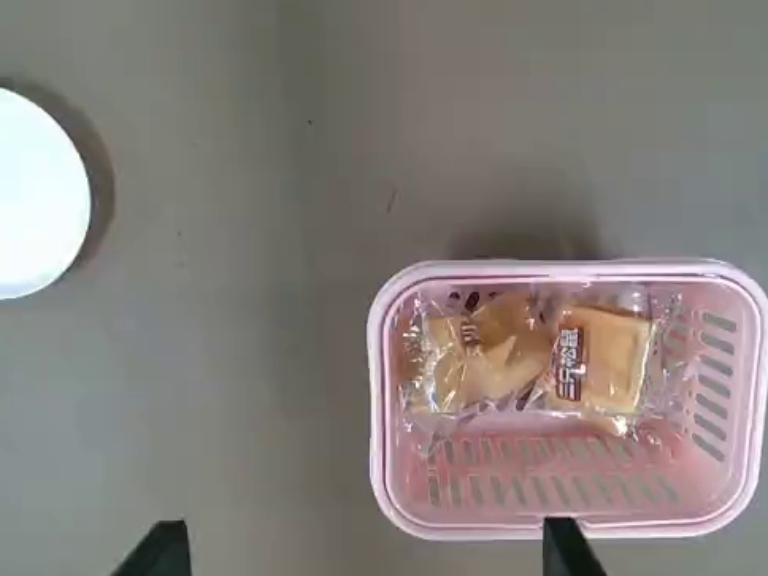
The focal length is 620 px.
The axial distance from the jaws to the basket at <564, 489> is 31.9 centimetres.
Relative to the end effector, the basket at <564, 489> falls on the right.
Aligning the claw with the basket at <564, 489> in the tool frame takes 13.4 centimetres to the right and 12.8 centimetres down.
